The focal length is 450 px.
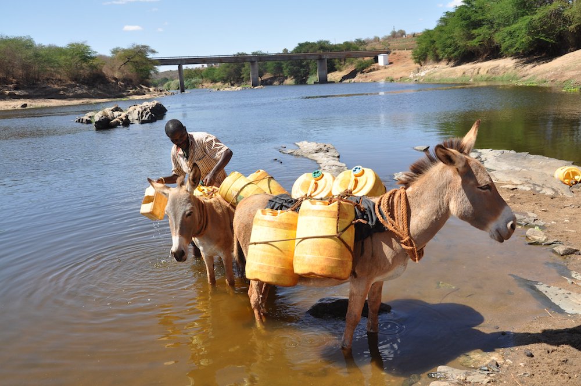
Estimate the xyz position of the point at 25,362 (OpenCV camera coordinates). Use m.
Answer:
(-3.19, 2.04, 5.45)

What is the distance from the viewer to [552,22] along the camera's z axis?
4972 centimetres

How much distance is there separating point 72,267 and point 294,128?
2176 centimetres

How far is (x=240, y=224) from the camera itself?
17.9 feet

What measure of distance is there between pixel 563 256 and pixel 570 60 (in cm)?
4338

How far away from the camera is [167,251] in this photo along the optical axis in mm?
8898

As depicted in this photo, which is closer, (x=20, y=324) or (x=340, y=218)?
(x=340, y=218)

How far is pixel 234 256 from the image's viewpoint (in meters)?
6.68

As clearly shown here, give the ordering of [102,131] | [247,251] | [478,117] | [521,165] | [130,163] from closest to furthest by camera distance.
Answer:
1. [247,251]
2. [521,165]
3. [130,163]
4. [478,117]
5. [102,131]

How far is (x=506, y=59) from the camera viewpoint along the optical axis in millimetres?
58875

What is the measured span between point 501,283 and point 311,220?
133 inches

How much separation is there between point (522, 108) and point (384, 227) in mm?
25710

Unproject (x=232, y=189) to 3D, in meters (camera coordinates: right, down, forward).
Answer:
(-0.86, -0.05, 6.64)

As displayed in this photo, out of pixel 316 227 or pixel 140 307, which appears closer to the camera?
pixel 316 227

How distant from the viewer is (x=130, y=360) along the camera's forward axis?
5379 mm

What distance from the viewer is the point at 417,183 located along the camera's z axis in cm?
461

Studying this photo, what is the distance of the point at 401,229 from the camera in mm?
4430

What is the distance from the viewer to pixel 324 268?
434cm

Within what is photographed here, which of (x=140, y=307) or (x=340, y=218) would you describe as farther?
(x=140, y=307)

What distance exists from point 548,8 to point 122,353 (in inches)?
2299

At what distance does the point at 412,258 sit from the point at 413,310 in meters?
1.77

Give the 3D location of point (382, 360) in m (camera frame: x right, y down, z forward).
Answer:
(1.01, 1.84, 4.98)

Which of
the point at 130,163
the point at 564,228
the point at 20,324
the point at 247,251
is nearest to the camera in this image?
the point at 247,251
